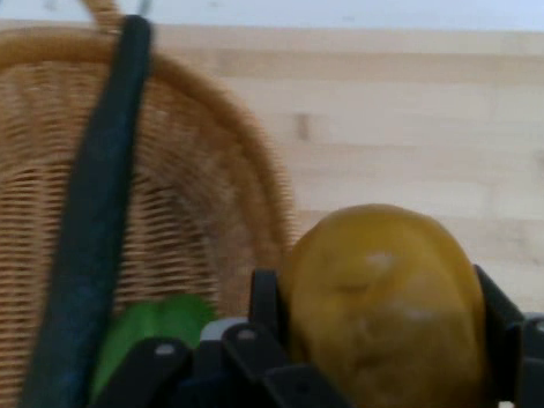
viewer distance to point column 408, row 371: 5.7 in
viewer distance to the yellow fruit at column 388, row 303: 5.8 in
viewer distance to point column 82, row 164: 13.9 in
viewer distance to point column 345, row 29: 19.3 in
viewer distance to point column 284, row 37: 19.1 in
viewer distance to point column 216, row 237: 16.2 in
